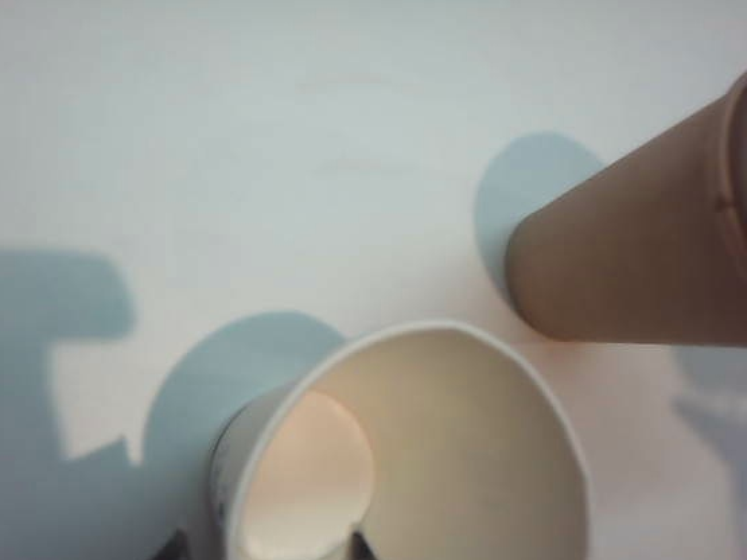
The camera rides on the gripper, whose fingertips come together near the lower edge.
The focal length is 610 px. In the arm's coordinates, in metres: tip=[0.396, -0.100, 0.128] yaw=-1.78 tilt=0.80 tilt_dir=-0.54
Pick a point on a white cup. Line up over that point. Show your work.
White cup: at (421, 440)
Going straight down, the gripper lands at: (194, 508)
Offset right in the image ≈ 0.056 m
Offset up in the image ≈ 0.020 m
Image right, in the arm's axes = (cos(yaw), sin(yaw)) = (cos(-1.78), sin(-1.78)) = (-0.208, -0.978)
Image up, in the arm's axes = (-sin(yaw), cos(yaw)) = (0.978, -0.208)
Move = offset right × image right + offset up × image up = 0.056 × (-0.208, -0.978) + 0.020 × (0.978, -0.208) = (0.008, -0.059) m
Target = tip + move = (0.396, -0.100) + (0.008, -0.059) = (0.404, -0.159) m
Distance to move = √(0.008² + (-0.059)²) = 0.060 m
Lined up to begin with (within 0.02 m)? 0.060 ≥ 0.02, so no
